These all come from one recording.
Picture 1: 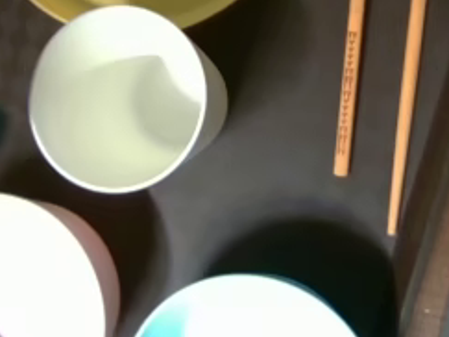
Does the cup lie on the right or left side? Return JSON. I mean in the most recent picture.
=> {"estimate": "left"}
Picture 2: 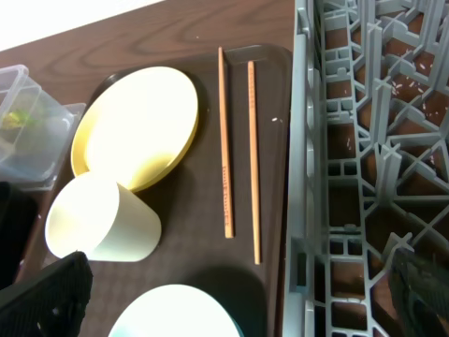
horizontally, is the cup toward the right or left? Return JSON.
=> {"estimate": "left"}
